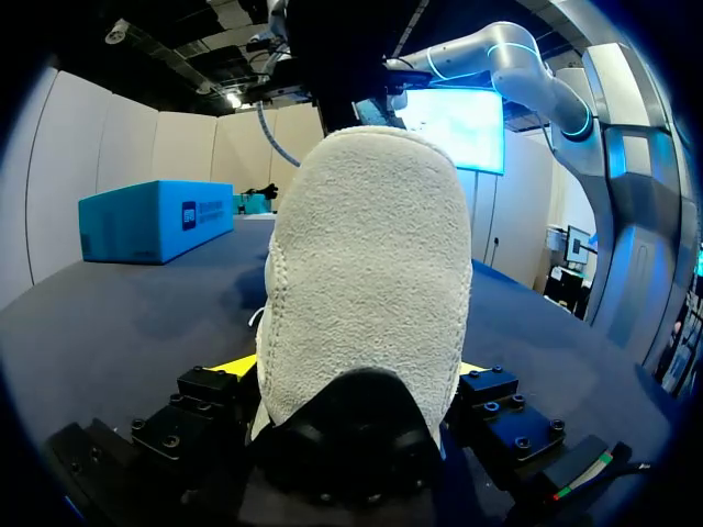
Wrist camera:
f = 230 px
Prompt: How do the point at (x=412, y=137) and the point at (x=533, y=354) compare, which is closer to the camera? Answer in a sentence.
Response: Of the point at (x=412, y=137) and the point at (x=533, y=354), the one in front from the camera's view is the point at (x=412, y=137).

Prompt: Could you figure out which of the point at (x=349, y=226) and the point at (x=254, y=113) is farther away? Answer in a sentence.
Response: Of the point at (x=349, y=226) and the point at (x=254, y=113), the more remote from the camera is the point at (x=254, y=113).

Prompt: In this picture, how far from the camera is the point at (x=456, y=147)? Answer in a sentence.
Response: Seen from the camera, the point at (x=456, y=147) lies at a depth of 1359 millimetres.

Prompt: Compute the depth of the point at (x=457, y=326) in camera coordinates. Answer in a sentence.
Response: The photo places the point at (x=457, y=326) at a depth of 61 millimetres.

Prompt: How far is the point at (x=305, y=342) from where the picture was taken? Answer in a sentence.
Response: From where the picture was taken, the point at (x=305, y=342) is about 60 millimetres away.

